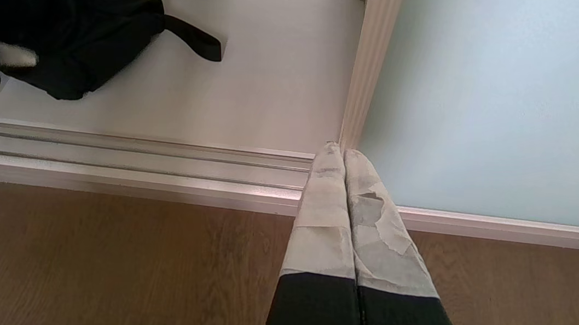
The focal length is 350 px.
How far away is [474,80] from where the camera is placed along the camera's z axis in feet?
1.093

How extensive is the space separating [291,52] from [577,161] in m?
0.590

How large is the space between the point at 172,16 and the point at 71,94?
11.27 inches

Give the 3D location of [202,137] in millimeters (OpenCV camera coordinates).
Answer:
(-177, -49, 727)

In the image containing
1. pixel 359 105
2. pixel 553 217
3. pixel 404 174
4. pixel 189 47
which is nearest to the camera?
pixel 359 105

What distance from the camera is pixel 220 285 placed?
664mm

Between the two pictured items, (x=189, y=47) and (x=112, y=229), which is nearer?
(x=112, y=229)

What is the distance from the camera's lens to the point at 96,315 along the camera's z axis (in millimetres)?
638

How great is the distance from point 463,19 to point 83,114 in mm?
738

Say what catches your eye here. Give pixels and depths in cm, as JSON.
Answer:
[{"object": "floor", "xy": [120, 273], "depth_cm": 67.3}]

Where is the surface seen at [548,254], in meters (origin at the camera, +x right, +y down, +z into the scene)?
(0.563, 0.201, 0.719)

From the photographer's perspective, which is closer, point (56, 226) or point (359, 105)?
point (359, 105)

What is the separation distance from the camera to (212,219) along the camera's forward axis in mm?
724

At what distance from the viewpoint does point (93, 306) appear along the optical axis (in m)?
0.645

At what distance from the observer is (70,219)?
2.373 ft

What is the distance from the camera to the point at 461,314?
65.8 cm

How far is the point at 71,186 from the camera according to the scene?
739mm

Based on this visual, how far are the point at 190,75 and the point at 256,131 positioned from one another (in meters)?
0.207
